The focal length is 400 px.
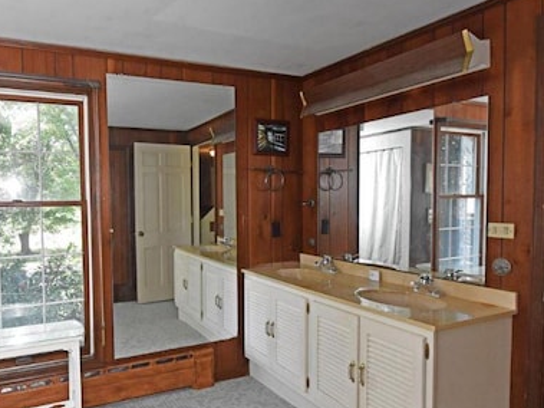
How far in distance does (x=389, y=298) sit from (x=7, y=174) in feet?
8.21

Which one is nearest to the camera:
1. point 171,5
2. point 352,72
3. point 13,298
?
point 171,5

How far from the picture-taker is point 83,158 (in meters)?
2.55

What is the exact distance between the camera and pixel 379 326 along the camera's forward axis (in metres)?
2.13

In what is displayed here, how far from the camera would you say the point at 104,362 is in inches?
102

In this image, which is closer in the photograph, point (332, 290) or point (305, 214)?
point (332, 290)

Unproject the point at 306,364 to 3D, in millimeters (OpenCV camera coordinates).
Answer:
(193, 1005, 2594)

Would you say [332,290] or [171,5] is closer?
[171,5]

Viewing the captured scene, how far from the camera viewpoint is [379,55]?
9.27 feet

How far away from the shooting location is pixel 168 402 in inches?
106

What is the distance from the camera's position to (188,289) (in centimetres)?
303

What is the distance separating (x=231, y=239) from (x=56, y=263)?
4.34ft

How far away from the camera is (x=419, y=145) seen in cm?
269

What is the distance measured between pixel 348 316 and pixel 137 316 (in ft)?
4.83

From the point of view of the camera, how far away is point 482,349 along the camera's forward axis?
2088 mm

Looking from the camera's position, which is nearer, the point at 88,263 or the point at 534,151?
the point at 534,151

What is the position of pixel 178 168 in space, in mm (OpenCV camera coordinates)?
(-711, -263, 2912)

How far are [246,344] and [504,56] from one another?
8.03 feet

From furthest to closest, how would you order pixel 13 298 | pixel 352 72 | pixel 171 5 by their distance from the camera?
pixel 352 72, pixel 13 298, pixel 171 5

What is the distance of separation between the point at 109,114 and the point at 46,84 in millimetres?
438

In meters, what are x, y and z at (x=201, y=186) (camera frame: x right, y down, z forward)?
(-0.56, -0.14, 3.03)

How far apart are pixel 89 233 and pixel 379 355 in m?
1.90

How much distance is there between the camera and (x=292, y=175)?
3420 mm
